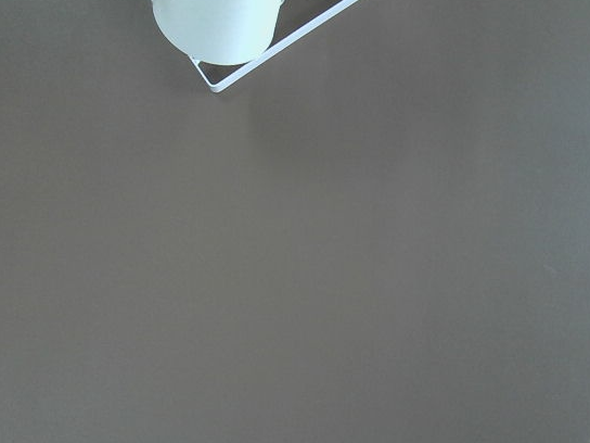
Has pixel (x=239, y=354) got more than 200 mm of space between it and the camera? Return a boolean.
True

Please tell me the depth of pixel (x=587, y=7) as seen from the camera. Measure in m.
0.408 m

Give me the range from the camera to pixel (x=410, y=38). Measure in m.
0.404 m

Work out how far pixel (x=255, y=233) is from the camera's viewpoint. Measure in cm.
39.2 cm

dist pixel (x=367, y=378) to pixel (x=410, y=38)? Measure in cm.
26.8 cm

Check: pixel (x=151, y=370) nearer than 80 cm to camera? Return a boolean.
True

